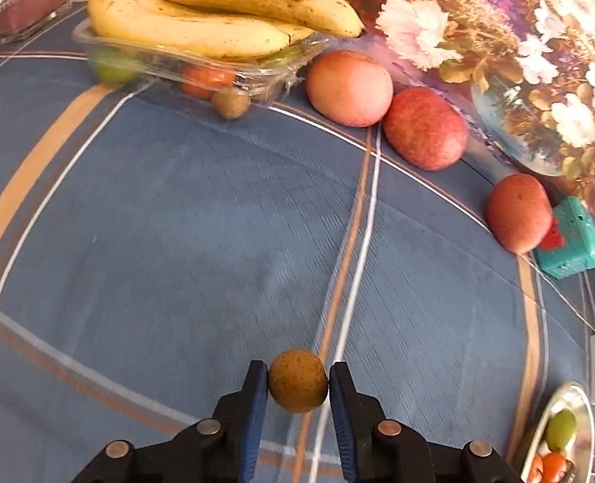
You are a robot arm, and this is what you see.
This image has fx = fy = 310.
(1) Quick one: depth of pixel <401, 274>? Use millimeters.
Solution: 193 millimeters
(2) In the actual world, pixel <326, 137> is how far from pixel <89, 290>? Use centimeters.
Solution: 19.3 centimeters
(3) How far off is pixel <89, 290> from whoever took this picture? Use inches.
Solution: 5.0 inches
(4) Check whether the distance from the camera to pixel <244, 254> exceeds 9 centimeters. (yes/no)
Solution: Yes
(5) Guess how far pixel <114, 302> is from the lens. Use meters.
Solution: 0.130 meters
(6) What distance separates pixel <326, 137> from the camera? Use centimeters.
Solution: 22.8 centimeters
